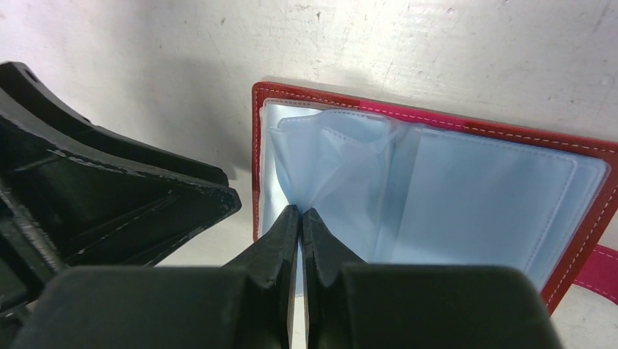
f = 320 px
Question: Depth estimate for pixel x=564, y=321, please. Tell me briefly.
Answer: The camera is separated from pixel x=564, y=321 by 0.148 meters.

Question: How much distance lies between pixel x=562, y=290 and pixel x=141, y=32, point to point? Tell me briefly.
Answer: The actual distance between pixel x=562, y=290 and pixel x=141, y=32 is close to 0.259 meters.

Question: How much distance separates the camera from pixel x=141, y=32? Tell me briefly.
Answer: The distance from the camera to pixel x=141, y=32 is 0.192 meters.

